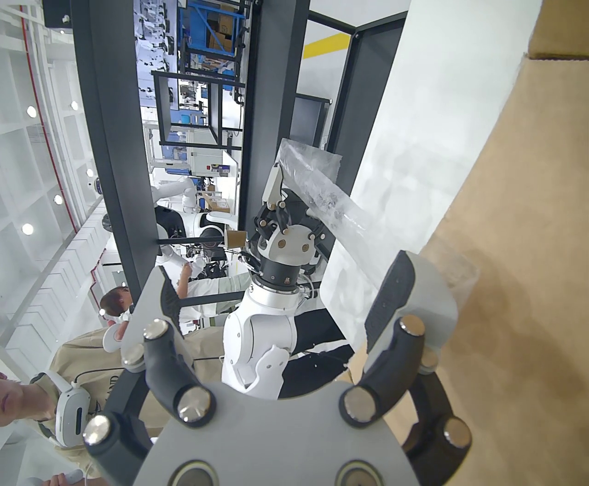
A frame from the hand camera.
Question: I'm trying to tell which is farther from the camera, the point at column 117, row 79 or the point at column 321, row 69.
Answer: Looks like the point at column 321, row 69.

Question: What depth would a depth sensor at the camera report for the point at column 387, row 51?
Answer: Somewhere near 58.3 cm.

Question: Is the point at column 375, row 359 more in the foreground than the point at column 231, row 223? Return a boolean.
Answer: True

